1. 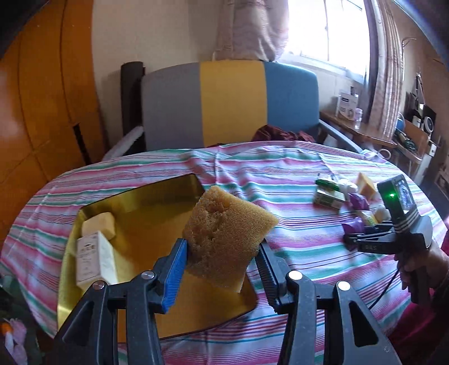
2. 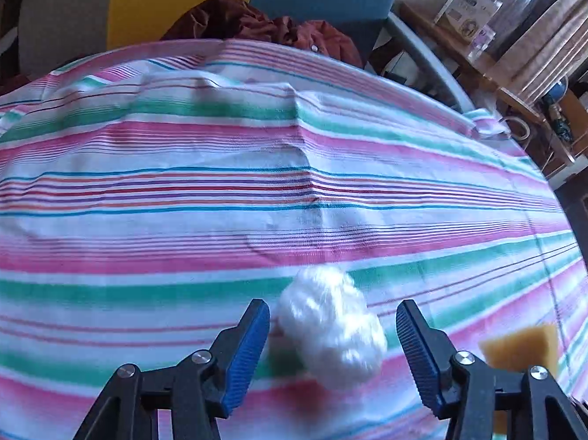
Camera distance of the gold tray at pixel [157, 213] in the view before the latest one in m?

0.332m.

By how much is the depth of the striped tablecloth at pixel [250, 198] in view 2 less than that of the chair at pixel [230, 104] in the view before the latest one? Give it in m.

0.708m.

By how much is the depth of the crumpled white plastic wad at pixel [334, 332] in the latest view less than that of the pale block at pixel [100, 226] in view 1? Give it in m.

0.145m.

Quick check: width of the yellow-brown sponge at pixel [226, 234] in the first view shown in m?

0.051m.

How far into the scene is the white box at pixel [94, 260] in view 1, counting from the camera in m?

0.190m.

